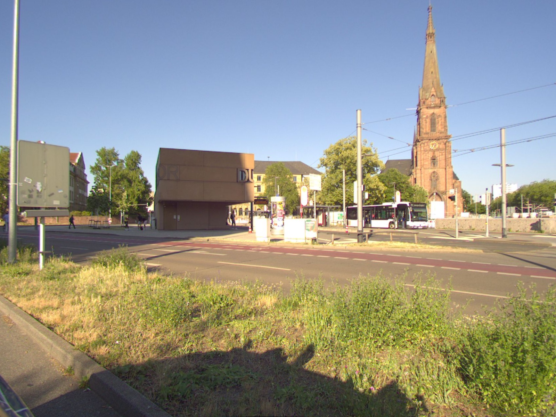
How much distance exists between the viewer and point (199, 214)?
36.1 m

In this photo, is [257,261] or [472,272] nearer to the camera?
[472,272]

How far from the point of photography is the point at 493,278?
848cm

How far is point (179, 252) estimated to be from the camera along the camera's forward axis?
48.5ft

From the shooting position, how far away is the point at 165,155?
31641mm

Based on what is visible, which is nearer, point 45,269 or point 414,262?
point 45,269

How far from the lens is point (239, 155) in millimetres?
34222

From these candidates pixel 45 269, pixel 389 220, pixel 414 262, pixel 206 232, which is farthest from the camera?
pixel 389 220

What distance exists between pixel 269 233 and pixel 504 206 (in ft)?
51.5

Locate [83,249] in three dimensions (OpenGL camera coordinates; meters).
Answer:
(-10.08, -2.04, -17.65)

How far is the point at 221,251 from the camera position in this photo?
1533 centimetres

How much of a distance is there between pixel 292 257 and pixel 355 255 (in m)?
2.36

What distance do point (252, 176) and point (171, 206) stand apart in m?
8.89

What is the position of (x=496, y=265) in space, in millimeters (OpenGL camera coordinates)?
(6478, -1649, -10511)

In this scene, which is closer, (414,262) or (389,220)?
(414,262)

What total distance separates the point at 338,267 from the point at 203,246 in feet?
31.5

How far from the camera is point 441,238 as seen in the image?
25630 millimetres

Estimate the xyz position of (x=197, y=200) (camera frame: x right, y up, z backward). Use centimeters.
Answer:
(-767, 73, -3256)

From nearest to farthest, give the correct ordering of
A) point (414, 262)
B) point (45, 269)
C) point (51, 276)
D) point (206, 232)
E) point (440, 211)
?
1. point (51, 276)
2. point (45, 269)
3. point (414, 262)
4. point (206, 232)
5. point (440, 211)

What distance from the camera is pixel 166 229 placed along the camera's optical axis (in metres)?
35.0

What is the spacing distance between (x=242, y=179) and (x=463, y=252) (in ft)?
76.4

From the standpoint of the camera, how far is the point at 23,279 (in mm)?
7279

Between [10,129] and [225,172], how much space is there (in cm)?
2381
